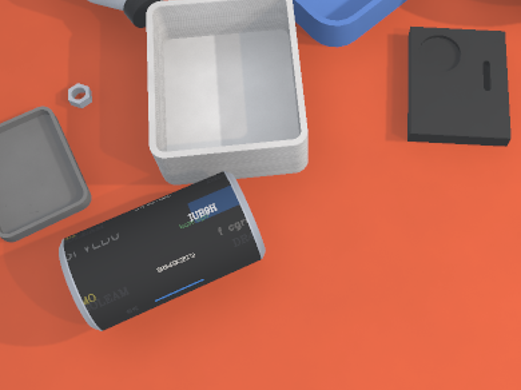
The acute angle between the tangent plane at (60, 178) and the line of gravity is 90 deg.
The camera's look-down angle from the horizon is 69 deg.
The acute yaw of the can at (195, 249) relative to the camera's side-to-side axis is 24 deg.
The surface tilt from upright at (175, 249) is 66 deg.
